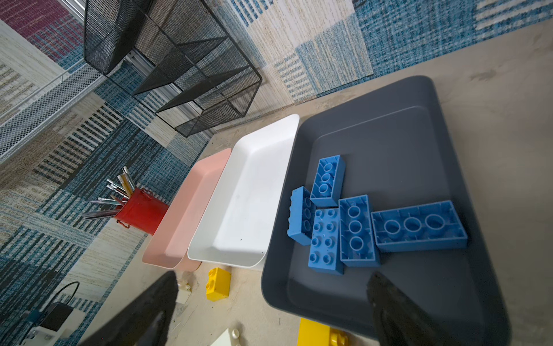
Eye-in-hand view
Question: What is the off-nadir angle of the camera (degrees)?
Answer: 54°

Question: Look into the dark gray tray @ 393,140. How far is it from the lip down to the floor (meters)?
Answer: 0.035 meters

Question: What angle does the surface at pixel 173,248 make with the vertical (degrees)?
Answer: 88°

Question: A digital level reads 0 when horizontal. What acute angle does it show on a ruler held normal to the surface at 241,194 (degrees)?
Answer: 89°

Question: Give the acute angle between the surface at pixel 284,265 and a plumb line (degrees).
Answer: 11°

